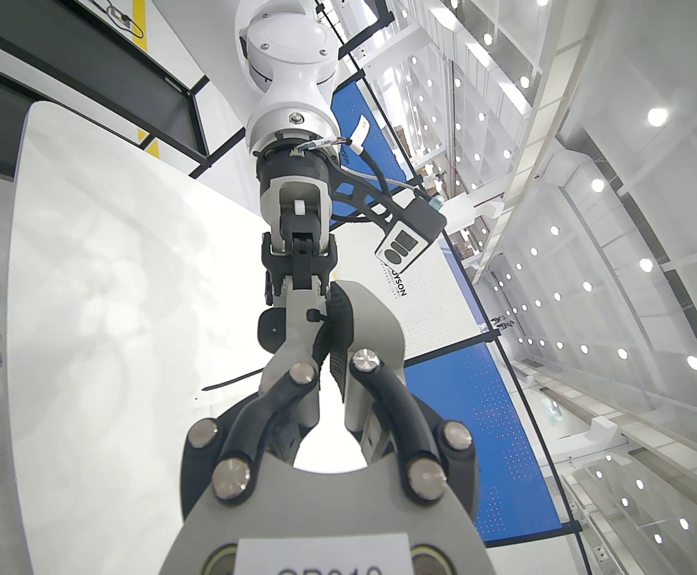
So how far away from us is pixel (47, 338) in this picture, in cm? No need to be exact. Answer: It's about 20 centimetres away.
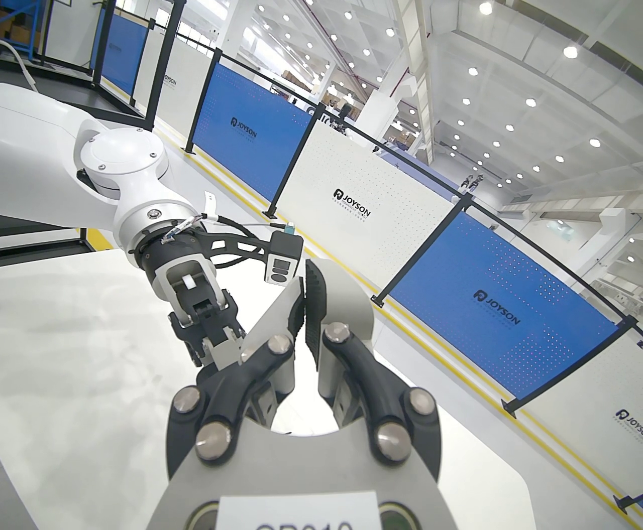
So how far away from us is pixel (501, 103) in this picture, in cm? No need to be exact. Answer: It's about 322 centimetres away.
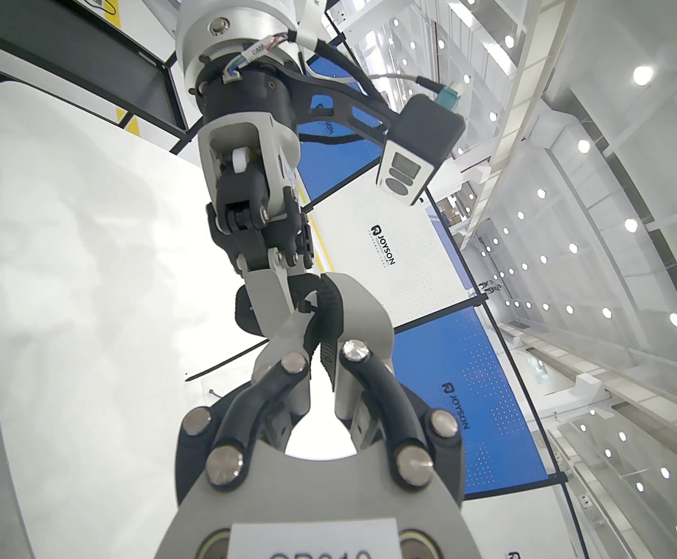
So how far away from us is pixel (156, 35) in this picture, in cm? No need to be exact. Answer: It's about 141 centimetres away.
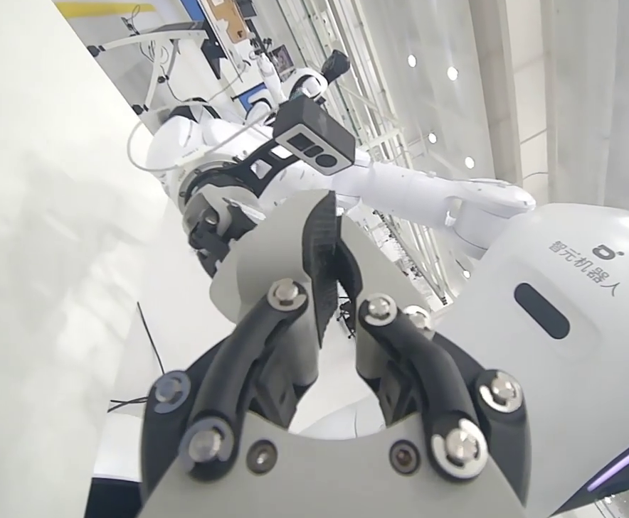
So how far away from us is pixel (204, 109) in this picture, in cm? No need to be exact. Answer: It's about 260 centimetres away.
